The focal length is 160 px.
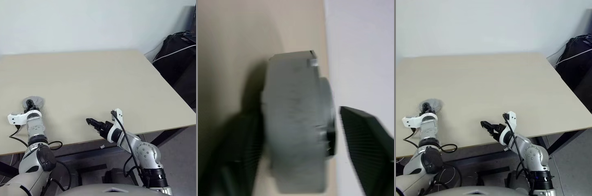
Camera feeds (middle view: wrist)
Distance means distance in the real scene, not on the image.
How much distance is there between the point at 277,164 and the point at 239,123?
0.028m

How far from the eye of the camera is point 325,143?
2.96 inches

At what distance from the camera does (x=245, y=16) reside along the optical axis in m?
0.091

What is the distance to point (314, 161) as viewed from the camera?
0.255ft

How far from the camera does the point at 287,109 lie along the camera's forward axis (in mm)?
75

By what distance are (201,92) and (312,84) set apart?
5.0 cm

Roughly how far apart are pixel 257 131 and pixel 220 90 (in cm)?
2.6

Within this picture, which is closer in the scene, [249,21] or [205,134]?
[205,134]

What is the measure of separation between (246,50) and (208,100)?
39mm

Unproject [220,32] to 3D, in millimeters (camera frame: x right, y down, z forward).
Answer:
(-36, -31, 74)

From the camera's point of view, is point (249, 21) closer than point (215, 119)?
No

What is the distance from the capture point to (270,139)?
0.249ft

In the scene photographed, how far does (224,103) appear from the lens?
2.90 inches

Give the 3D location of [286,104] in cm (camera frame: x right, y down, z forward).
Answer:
(-0.4, 0.3, 7.6)

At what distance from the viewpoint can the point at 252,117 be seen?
0.078 meters

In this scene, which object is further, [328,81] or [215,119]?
[328,81]

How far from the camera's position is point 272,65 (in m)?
0.086

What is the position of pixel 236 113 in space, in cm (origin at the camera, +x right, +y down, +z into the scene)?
(-3.0, 0.8, 7.9)

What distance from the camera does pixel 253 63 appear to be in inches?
3.80

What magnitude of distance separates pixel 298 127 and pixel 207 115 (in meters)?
0.040
